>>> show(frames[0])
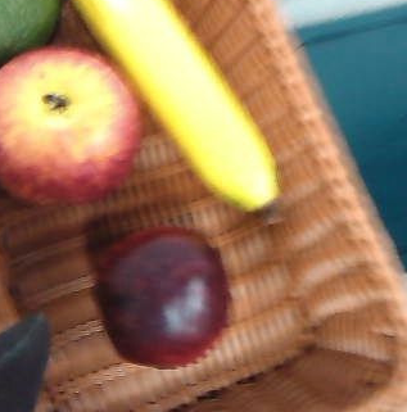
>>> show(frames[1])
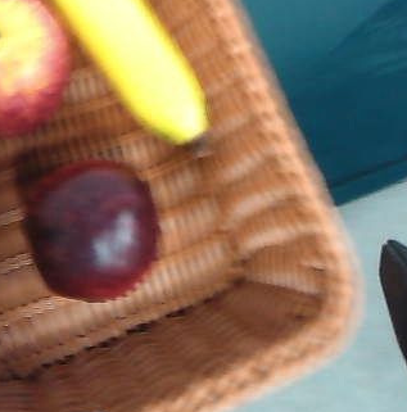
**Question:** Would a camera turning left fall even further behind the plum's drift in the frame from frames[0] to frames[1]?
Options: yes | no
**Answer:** no

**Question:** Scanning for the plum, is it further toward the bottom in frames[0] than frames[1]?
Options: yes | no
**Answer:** yes

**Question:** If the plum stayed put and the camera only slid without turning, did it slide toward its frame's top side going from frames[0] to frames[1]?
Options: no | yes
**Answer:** no

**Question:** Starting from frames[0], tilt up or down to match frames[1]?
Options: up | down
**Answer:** down

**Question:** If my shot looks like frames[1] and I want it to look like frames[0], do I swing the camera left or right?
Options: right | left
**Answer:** left

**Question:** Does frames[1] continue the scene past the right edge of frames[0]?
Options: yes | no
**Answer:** yes

